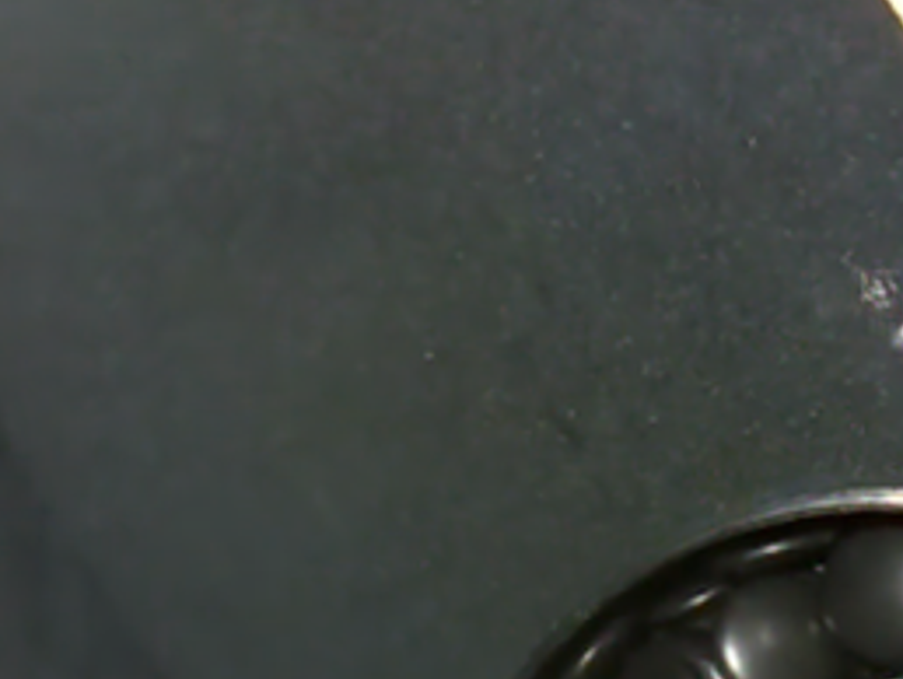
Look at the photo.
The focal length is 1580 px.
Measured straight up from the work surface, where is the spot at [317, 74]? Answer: It's 0.0 centimetres up.
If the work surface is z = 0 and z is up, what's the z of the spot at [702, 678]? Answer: Its height is 4.0 centimetres.
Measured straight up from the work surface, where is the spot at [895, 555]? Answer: Its height is 4.2 centimetres.
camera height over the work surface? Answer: It's 27.5 centimetres up.
